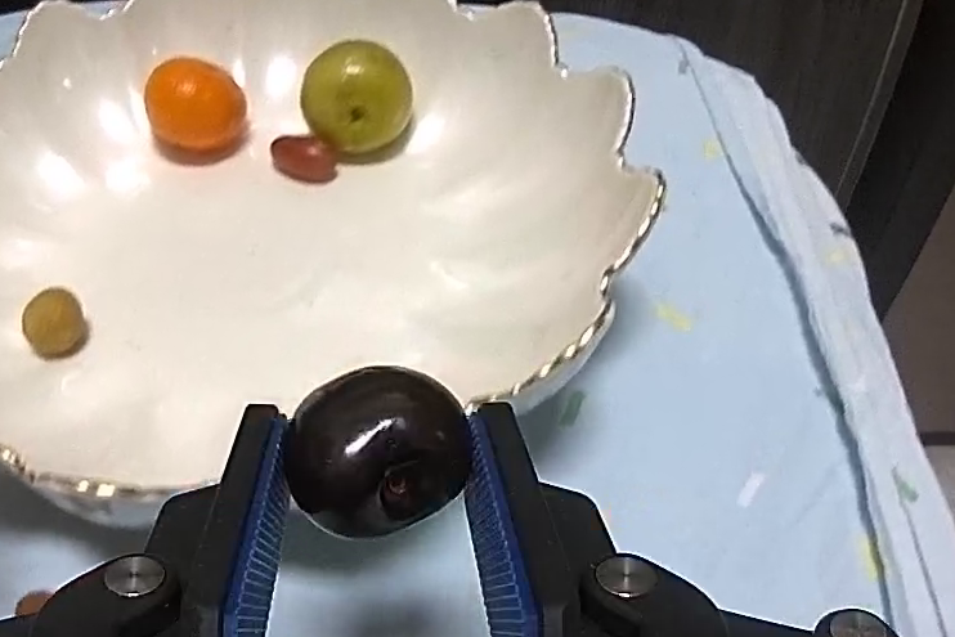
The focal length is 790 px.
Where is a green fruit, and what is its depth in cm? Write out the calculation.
Pixel: (357, 101)
Edge pixels: (356, 40), (356, 161)
Size in pixels = 161 - 40 = 121 px
Physical size ≈ 5.1 cm
Distance from the camera = focal length · physical size / size in pixels = 790 · 5.1 / 121 = 33.3 cm
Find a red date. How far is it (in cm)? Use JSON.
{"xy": [301, 160], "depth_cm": 32.8}
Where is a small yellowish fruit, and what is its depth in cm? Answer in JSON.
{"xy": [54, 321], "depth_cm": 25.5}
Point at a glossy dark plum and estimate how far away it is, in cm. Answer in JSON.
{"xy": [381, 470], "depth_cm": 10.9}
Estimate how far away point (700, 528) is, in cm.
21.0
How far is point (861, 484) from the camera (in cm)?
21.1
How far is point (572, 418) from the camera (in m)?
0.245
